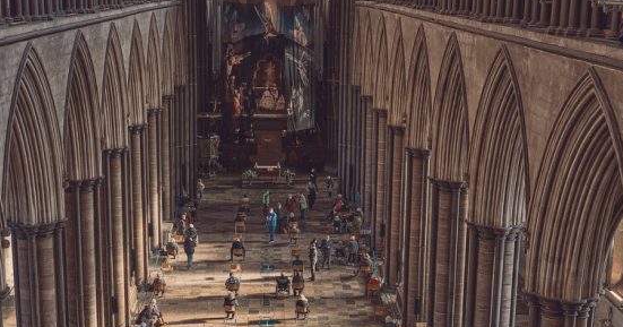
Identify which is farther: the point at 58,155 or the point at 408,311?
the point at 408,311

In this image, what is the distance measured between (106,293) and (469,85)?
10.9m

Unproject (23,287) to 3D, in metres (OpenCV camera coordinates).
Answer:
(-5.01, 2.16, 16.69)

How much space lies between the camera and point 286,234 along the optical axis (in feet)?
115

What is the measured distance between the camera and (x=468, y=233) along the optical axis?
18339 millimetres

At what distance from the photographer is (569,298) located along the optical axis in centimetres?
1342

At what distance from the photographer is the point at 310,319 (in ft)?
86.2

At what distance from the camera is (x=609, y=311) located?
71.7 feet

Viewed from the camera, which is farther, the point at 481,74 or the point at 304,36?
the point at 304,36

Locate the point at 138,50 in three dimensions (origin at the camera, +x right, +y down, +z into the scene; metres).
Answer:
(-4.93, -3.23, 27.66)

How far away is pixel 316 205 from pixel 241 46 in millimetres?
14131

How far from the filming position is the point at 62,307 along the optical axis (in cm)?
1785

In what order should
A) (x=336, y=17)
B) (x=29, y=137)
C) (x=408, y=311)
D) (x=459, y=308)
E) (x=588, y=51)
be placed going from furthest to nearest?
(x=336, y=17) > (x=408, y=311) > (x=459, y=308) > (x=29, y=137) > (x=588, y=51)

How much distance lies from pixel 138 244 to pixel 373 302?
6999 mm

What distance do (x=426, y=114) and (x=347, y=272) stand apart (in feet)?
29.3

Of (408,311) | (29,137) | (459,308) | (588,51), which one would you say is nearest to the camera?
(588,51)

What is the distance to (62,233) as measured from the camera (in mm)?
17699

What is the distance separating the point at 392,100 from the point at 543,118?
14.2 m

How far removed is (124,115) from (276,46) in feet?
86.1

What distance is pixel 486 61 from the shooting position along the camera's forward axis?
16736mm

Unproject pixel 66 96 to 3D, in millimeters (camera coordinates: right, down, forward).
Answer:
(-4590, -1250, 18069)

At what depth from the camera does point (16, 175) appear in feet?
53.3

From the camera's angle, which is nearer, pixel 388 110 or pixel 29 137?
pixel 29 137
